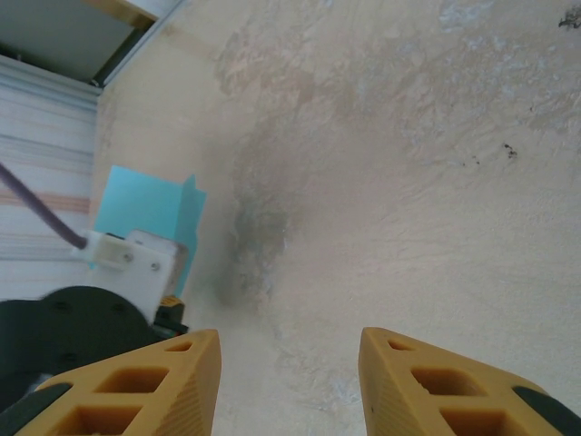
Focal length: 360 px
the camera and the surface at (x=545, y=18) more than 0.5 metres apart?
Nope.

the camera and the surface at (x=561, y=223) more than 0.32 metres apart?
Nope.

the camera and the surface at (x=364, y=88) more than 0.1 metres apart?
Yep.

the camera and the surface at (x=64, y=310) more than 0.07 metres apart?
Yep.

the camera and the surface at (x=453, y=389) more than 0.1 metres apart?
Nope.

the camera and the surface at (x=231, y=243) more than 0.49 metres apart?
Nope.

